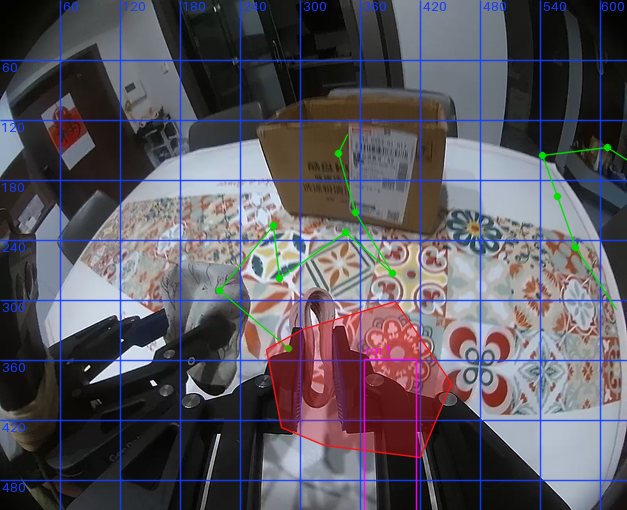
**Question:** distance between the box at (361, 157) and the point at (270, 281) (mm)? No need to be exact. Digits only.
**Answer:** 187

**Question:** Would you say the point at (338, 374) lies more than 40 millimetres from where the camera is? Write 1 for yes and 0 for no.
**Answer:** 1

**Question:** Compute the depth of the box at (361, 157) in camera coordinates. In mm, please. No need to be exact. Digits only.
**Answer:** 244

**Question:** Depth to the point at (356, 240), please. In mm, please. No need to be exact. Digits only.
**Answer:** 318

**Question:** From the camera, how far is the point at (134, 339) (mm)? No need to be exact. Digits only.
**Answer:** 123

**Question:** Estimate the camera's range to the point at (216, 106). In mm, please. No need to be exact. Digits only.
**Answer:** 1494

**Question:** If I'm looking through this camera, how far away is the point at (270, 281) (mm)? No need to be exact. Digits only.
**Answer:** 305

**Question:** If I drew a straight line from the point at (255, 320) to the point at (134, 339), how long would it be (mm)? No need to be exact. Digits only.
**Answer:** 160

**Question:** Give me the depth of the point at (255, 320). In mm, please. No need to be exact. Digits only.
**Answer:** 275

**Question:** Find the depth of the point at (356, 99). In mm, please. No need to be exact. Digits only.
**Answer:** 304

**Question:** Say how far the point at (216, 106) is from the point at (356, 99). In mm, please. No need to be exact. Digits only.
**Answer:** 1812

